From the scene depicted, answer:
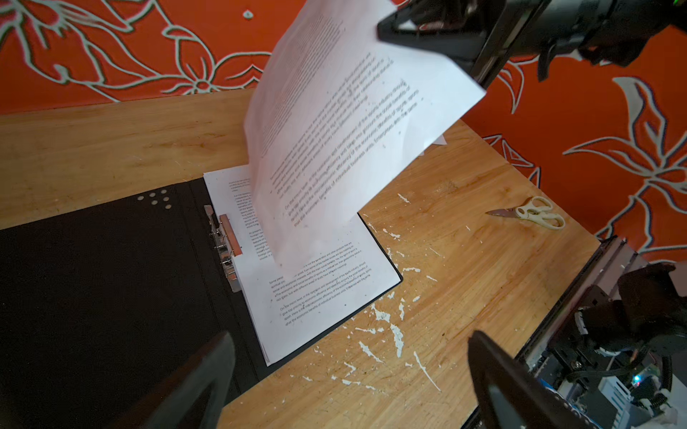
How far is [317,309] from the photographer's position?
329 millimetres

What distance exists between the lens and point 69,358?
250 mm

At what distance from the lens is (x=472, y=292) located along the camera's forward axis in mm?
401

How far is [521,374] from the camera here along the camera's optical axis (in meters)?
0.071

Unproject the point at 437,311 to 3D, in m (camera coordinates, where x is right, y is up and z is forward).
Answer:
(0.135, -0.151, 0.369)

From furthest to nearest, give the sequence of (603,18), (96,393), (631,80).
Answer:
(631,80), (96,393), (603,18)

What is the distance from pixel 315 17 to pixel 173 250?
32.9 cm

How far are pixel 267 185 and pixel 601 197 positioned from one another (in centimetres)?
77.2

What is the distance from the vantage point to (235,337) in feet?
0.959

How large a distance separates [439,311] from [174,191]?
1.485 feet

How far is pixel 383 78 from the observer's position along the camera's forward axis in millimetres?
196

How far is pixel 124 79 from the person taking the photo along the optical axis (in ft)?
1.536

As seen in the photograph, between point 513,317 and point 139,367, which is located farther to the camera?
point 513,317

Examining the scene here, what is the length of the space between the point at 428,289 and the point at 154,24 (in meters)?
0.652

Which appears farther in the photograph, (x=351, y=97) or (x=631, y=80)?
(x=631, y=80)

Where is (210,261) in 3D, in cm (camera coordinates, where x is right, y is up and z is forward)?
(-19.3, -7.2, 33.6)

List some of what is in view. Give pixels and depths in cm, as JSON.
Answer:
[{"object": "metal clip", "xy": [226, 245], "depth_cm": 34.7}]

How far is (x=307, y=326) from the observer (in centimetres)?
31.4
